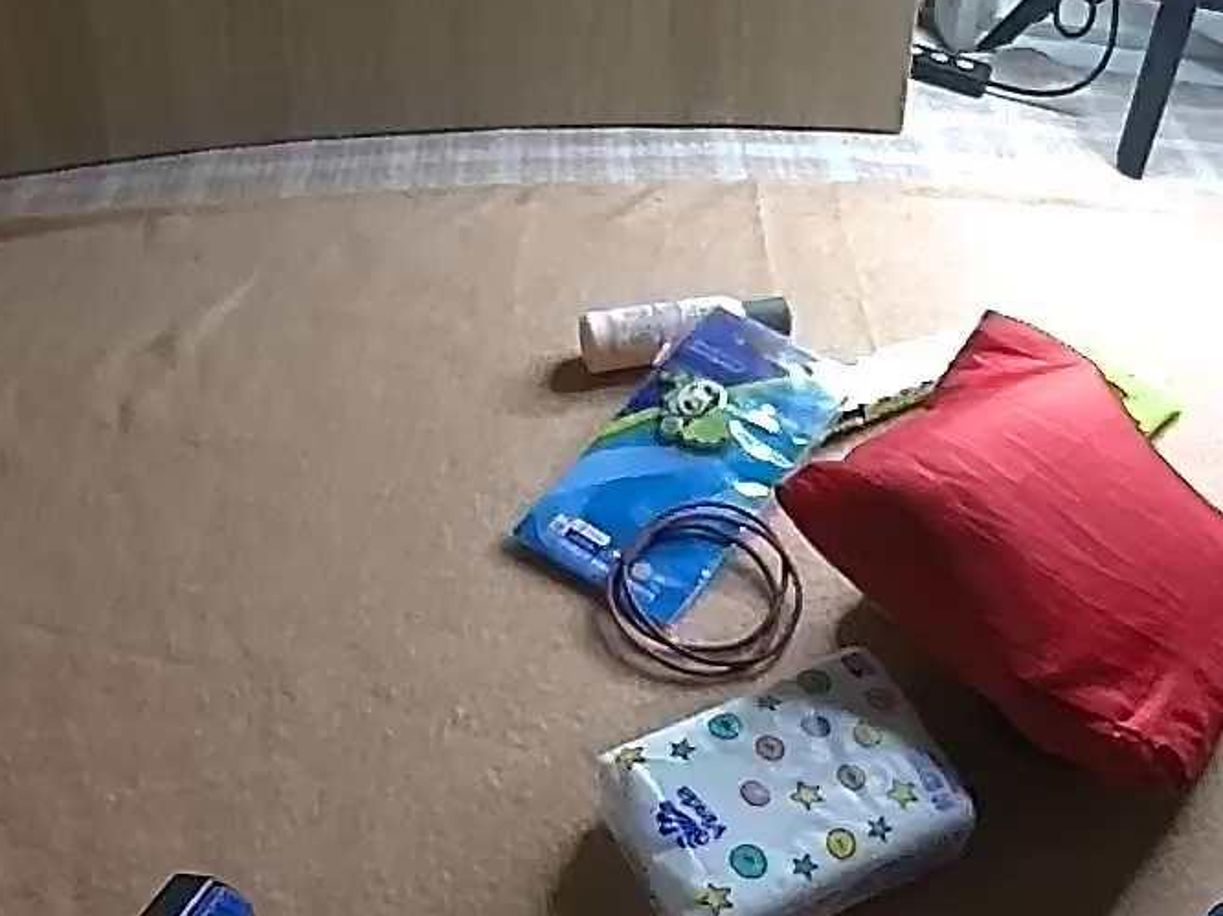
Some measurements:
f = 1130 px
Placing a thin print of this photo face down on a lightbox and looking down through the paper, which side would the red cloth pouch appear on: left or right? Answer in JSON.
Answer: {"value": "left"}
If the red cloth pouch were knocked straight sideways toward the farther of the photo's left and right edges, which edge would it head for, right or left? Answer in JSON.
Answer: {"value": "left"}
Going from the top of the image toward the bottom, which do you get to later: the red cloth pouch or the star-printed tissue pack? Answer in JSON.
Answer: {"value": "the star-printed tissue pack"}
